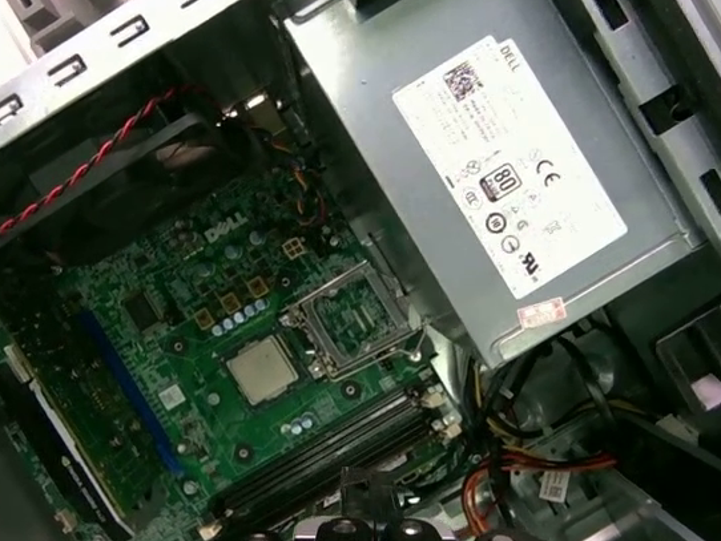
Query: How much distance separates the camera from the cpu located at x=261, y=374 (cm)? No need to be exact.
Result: 31 cm or so.
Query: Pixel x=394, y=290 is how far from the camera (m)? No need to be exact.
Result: Depth: 0.32 m.
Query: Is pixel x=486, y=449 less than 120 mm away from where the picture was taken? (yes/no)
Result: no
